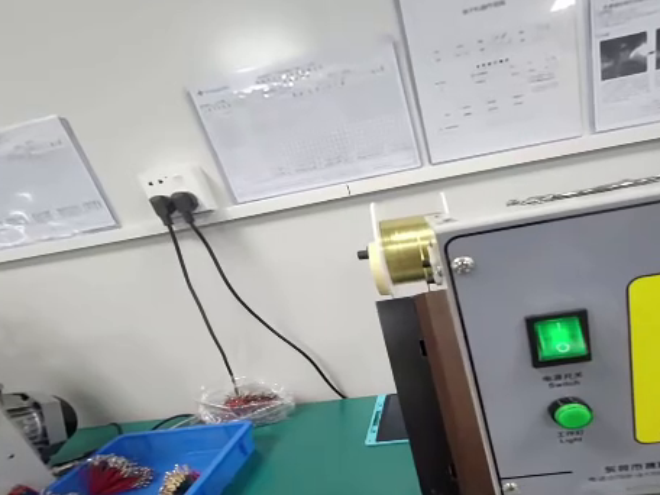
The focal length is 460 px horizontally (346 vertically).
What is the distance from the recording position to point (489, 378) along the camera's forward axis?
0.187 metres

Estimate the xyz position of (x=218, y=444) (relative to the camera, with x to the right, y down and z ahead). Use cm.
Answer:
(-18.0, 40.3, 66.5)

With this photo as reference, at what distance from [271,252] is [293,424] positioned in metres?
0.385

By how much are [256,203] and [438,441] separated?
616 millimetres

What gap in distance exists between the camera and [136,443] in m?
0.708

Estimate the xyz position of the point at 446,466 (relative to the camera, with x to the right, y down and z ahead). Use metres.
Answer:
(0.069, 0.170, 0.234)

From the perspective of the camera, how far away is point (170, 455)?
68.3 cm

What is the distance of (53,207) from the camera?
0.847 metres

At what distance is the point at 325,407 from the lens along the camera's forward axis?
30.30 inches

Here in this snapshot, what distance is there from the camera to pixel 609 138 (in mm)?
671

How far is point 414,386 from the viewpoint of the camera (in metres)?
0.256

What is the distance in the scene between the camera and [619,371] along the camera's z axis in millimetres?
176

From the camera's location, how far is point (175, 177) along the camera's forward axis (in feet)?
2.469

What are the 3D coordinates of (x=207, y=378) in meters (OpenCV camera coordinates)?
(-0.249, 0.347, 0.907)
